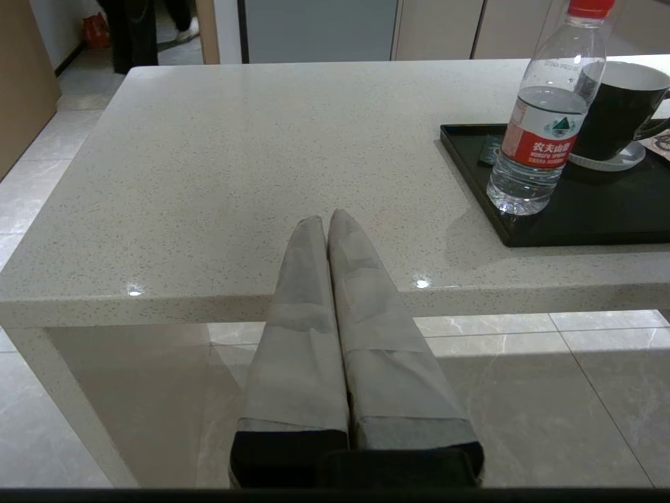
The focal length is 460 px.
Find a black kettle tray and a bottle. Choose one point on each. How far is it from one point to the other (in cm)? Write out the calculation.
Black kettle tray: at (657, 203), depth ≈ 52.1 cm
Bottle: at (557, 91), depth ≈ 41.6 cm
Offset in the image plane ≈ 19.8 cm
Depth offset = 52.1 − 41.6 = 10.5 cm
Distance = √(offset in the image plane² + depth offset²) = √(19.8² + 10.5²) = 22.4 cm
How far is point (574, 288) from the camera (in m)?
0.435
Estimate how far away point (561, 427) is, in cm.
127.2
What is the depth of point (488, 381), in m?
1.386
